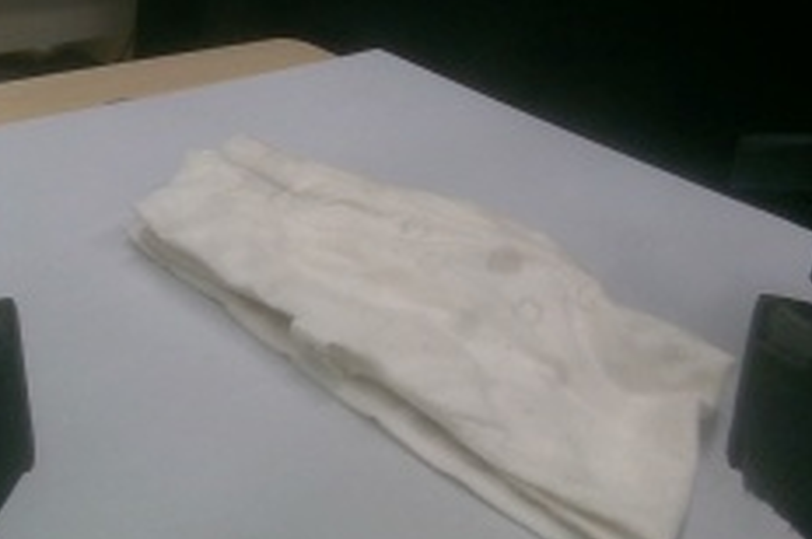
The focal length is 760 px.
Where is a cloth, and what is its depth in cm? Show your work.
Location: (435, 327)
Edge pixels: (187, 159), (691, 483)
Size in pixels = sqrt((691 - 187)^2 + (483 - 159)^2) = 599 px
Real size: about 25.9 cm
Depth = focal length * real size / size in pixels = 760 * 25.9 / 599 = 32.9 cm
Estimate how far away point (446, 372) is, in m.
0.29
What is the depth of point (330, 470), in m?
0.27
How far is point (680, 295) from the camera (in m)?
0.41
